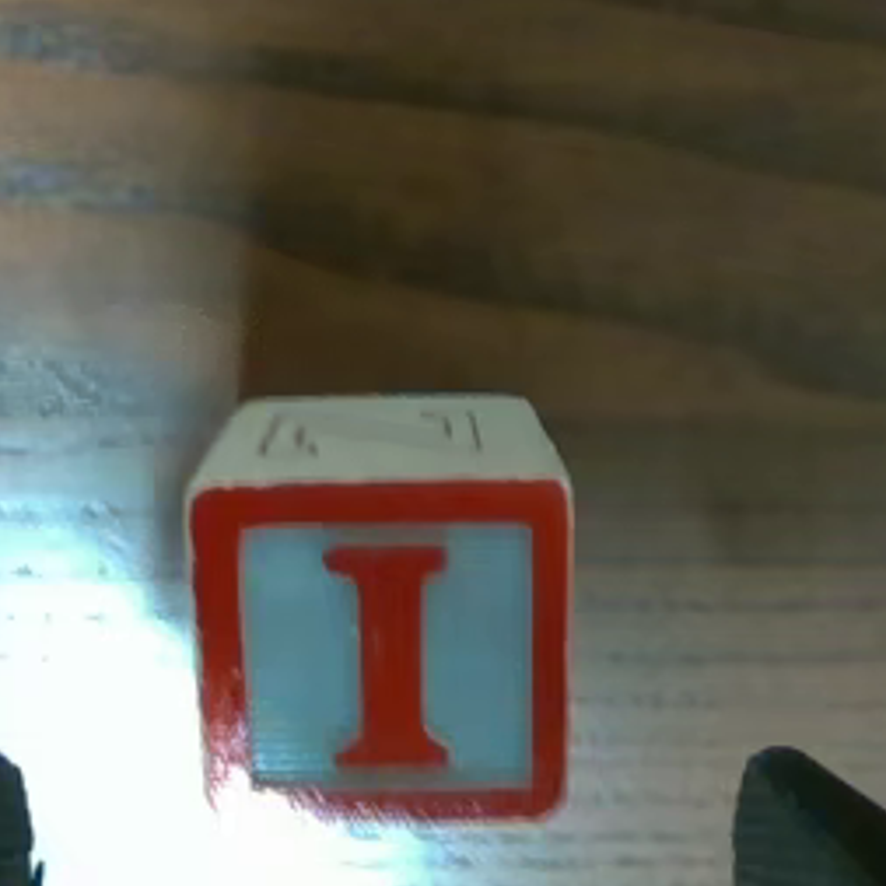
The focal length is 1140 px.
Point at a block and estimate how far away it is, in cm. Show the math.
Position in the image: (383, 502)
Endpoints: (197, 607), (569, 607)
Size in pixels = 569 - 197 = 372 px
Physical size ≈ 2.9 cm
Depth = focal length × physical size / size in pixels = 1140 × 2.9 / 372 = 8.9 cm
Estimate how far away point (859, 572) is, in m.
0.119
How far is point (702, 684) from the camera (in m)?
0.122
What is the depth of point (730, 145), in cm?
11.0
